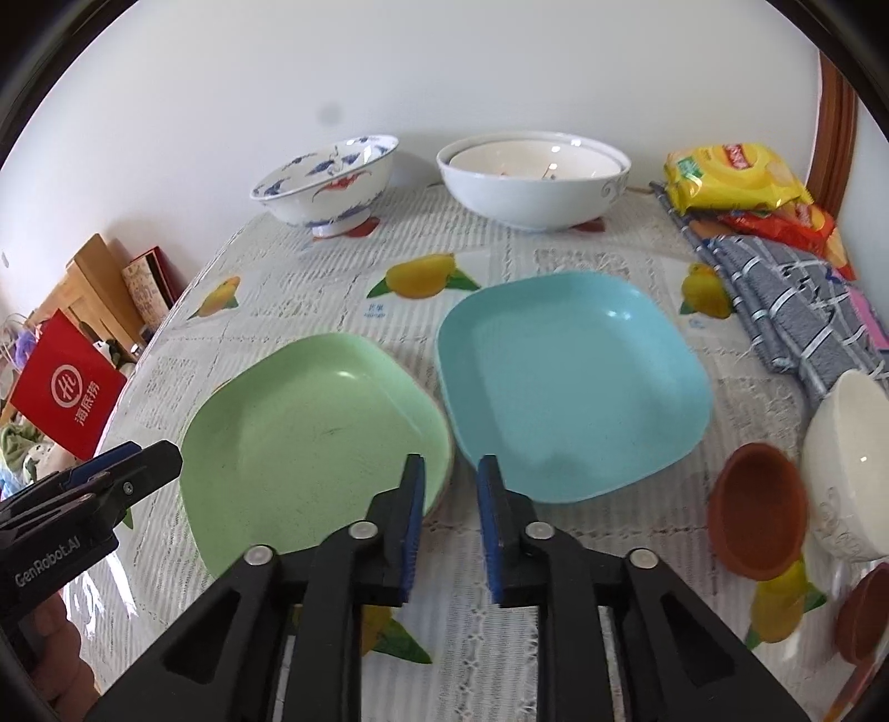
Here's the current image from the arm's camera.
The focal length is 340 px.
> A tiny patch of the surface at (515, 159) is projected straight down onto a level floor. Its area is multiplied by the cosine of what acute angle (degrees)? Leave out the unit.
56
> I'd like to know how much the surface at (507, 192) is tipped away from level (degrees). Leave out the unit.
73
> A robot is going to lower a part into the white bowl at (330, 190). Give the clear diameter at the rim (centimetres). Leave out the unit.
16
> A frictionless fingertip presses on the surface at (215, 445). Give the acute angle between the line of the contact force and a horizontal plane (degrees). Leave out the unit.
30
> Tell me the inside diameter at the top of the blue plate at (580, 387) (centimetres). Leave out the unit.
14
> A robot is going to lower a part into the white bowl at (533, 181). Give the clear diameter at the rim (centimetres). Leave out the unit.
18
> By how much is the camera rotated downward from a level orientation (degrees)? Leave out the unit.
50
